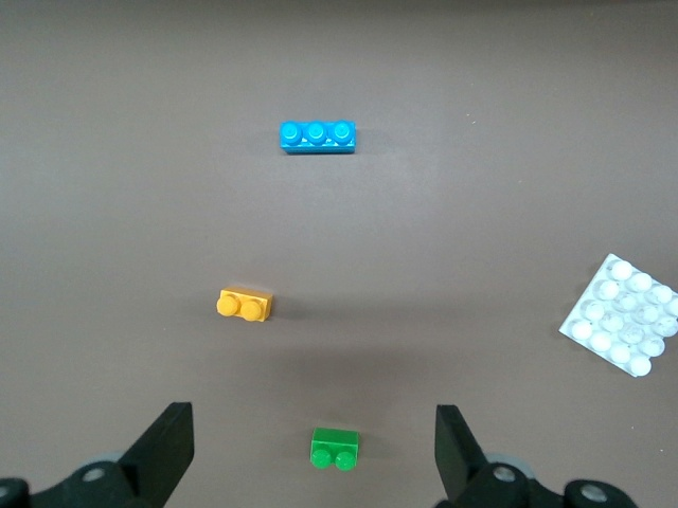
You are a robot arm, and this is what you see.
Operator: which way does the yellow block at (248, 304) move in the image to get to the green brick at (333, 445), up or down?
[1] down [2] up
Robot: 1
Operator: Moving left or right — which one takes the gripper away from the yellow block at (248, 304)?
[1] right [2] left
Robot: 1
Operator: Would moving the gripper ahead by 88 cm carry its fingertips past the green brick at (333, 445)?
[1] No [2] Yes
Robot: 2
